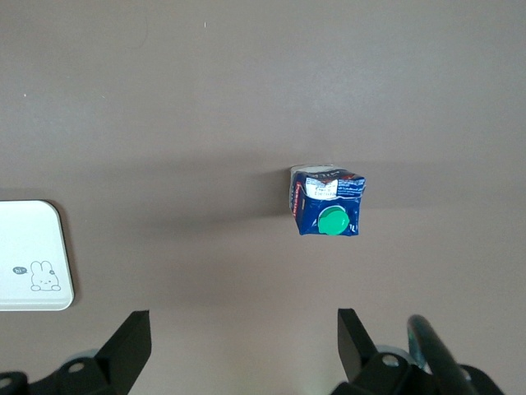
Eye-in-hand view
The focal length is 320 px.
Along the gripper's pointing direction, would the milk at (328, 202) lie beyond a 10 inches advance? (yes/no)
no
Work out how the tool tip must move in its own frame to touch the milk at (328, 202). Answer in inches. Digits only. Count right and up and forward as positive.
[+3.2, +1.4, +7.2]
